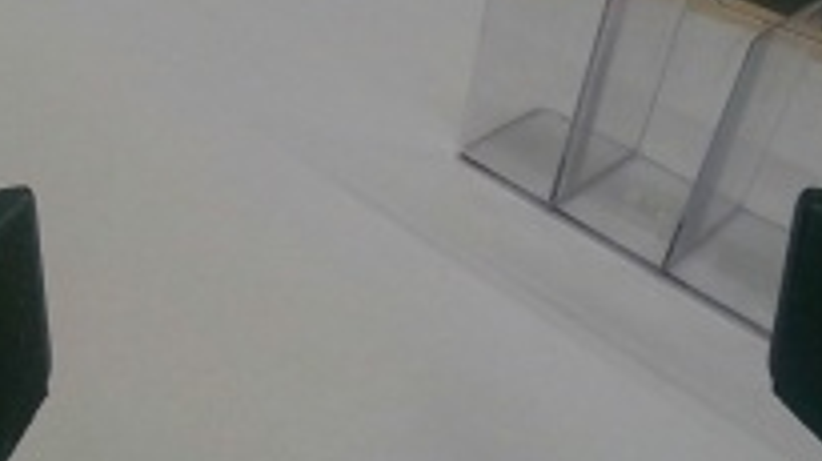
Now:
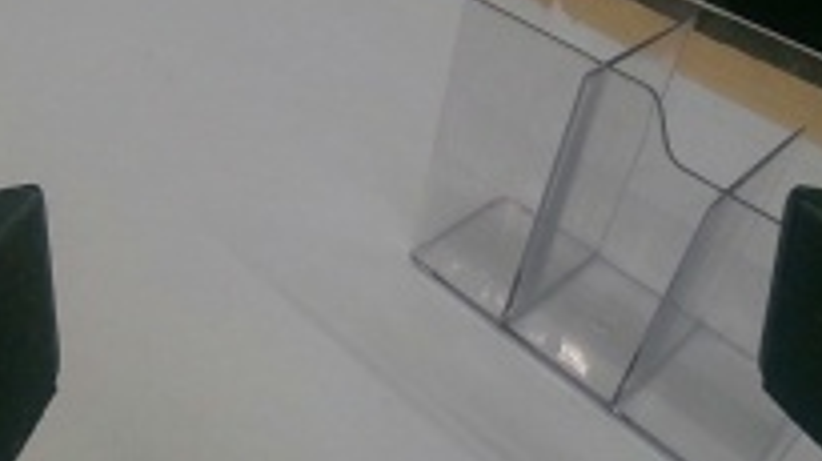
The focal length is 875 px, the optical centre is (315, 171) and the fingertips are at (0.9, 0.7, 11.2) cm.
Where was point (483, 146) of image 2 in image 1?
[518, 63]
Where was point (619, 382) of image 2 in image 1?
[666, 251]
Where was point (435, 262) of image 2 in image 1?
[481, 158]
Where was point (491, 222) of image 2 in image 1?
[531, 128]
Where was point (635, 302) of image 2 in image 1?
[675, 190]
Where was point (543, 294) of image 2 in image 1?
[587, 182]
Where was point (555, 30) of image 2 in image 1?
out of view
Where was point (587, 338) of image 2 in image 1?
[633, 218]
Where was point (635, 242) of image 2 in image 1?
[669, 143]
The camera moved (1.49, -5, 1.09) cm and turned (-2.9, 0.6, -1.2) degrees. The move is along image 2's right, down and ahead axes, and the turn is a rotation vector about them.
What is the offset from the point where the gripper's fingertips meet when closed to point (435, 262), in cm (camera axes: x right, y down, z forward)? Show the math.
In image 1: (481, 158)
Lens distortion: small
Corrected for the turn = (481, 158) rotated by (2.9, -0.6, 1.2) degrees = (473, 117)
Shift in y = 117 - 262 = -145 px
Pixels from centre = 117 - 171 = -54 px
Depth = (focal length * move down - pixels from centre * move ahead) / shift = (875 * (-5) - (-54) * 1.09) / (-145) = (-4375 - (-58.86)) / (-145) = -4316.14 / (-145) = 29.8 cm
Right of the camera = (x - centre x) * depth / focal length = (435 - 315) * 29.8 / 875 = 4.1 cm
Down from the camera = (y - centre y) * depth / focal length = (262 - 171) * 29.8 / 875 = 3.1 cm
From the fingertips = (right, down, depth) - fingertips = (4.1, 3.1, 29.8) - (0.9, 0.7, 11.2) = (3.2, 2.4, 18.6) cm
Would the fingertips close on that exact spot? no
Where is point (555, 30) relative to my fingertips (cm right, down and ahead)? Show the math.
In image 1: out of view, so can't triangulate
Depth ≈ 27.4 cm
Right of the camera = (x - centre x) * depth / focal length = (555 - 315) * 27.4 / 875 = 7.5 cm
Down from the camera = (y - centre y) * depth / focal length = (30 - 171) * 27.4 / 875 = -4.4 cm
From the fingertips = (right, down, depth) - fingertips = (7.5, -4.4, 27.4) - (0.9, 0.7, 11.2) = (6.6, -5.1, 16.2) cm
Would the fingertips close on that exact spot? no
